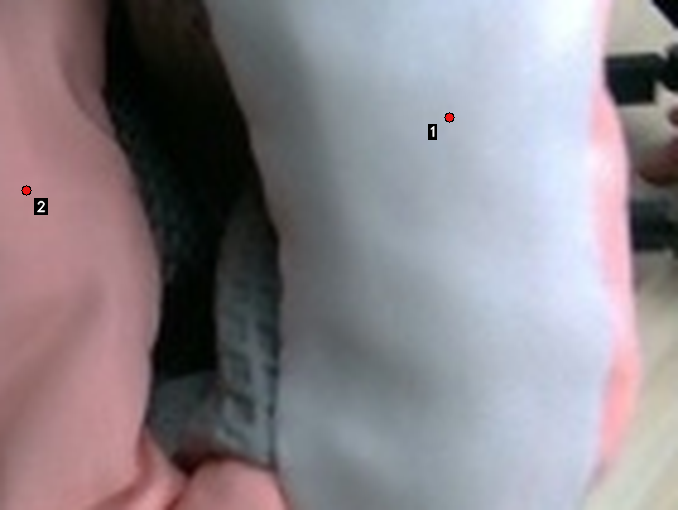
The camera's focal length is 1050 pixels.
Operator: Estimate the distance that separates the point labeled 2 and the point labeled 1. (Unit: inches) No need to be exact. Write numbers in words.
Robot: One inch
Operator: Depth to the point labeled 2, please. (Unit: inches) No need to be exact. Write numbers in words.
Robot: Three inches
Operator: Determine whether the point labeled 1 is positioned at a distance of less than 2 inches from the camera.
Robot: No
